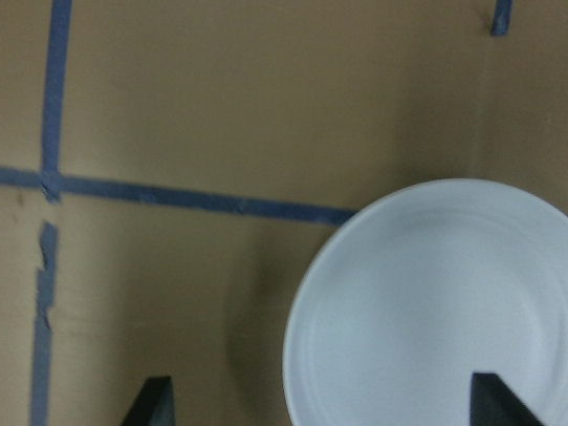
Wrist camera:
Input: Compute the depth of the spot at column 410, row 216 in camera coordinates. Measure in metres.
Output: About 0.279 m.
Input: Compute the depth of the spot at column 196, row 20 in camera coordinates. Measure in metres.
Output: About 0.270 m.
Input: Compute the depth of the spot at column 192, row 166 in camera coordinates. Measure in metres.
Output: About 0.276 m.
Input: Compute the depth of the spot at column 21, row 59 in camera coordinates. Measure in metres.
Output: About 0.263 m.
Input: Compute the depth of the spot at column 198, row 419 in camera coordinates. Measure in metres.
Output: About 0.288 m.
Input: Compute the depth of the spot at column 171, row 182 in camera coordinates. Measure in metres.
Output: About 0.275 m.
